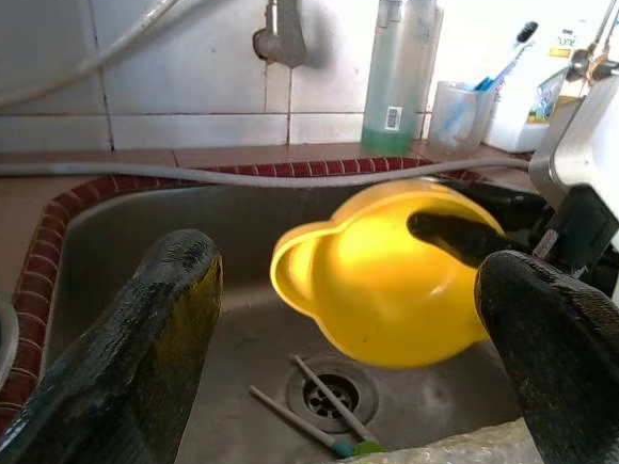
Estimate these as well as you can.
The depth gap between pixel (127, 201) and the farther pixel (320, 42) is 11cm.
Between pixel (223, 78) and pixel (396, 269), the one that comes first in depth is pixel (396, 269).
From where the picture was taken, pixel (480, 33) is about 56cm away.
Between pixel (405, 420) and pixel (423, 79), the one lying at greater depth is pixel (423, 79).
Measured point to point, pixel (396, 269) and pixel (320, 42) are 34cm apart.
